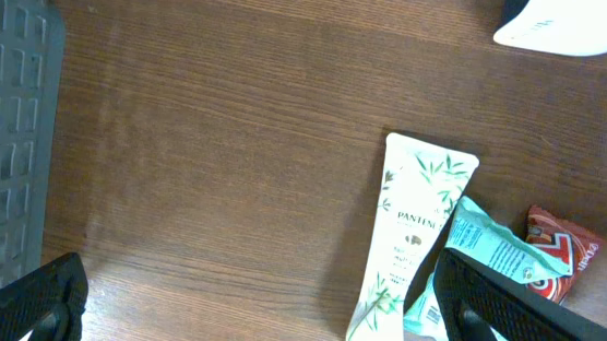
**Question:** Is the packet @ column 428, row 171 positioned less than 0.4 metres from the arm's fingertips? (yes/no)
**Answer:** yes

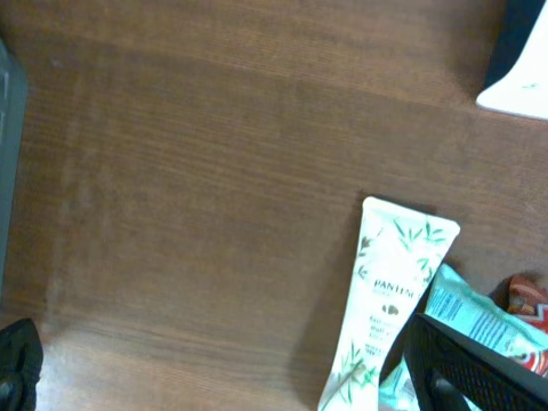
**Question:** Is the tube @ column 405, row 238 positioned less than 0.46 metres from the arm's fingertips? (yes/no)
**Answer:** yes

